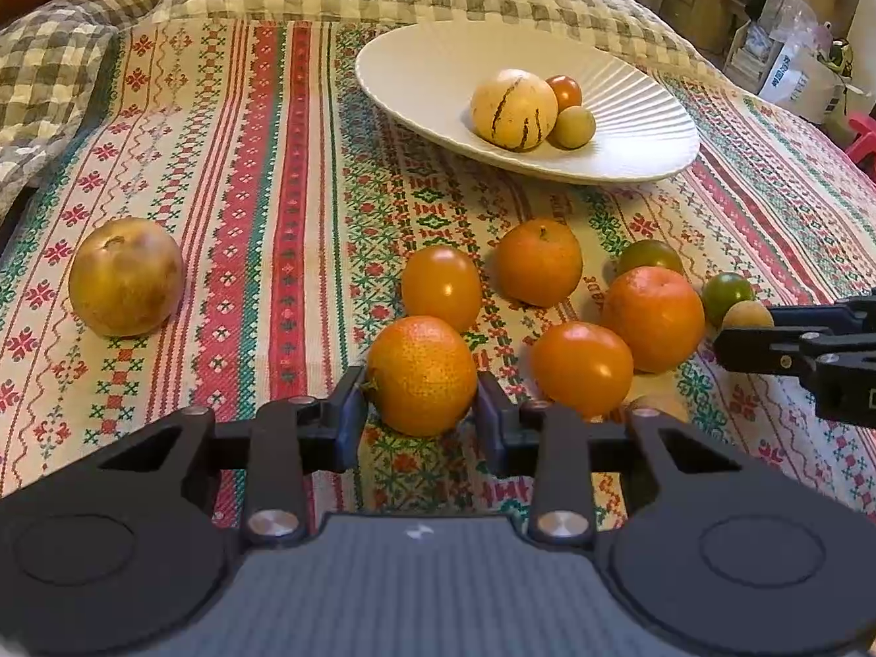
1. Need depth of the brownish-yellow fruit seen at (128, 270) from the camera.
15.7 cm from the camera.
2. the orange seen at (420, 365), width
Probably around 3.1 cm.
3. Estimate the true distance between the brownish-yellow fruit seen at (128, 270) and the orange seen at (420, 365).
~11.2 cm
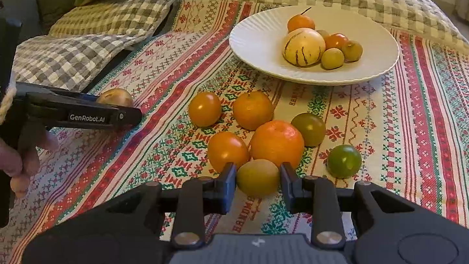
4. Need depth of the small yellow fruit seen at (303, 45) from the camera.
27.2 cm from the camera.
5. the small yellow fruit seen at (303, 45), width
Probably around 4.9 cm.
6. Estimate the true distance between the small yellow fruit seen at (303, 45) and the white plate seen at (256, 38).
~7.2 cm
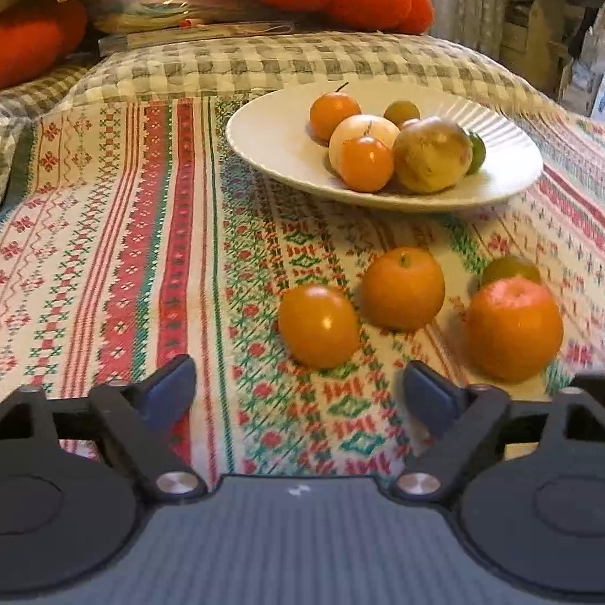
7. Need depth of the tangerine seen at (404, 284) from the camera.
16.8 cm from the camera.
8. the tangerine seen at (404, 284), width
Probably around 3.8 cm.
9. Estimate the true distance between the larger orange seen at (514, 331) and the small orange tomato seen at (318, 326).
~7.7 cm
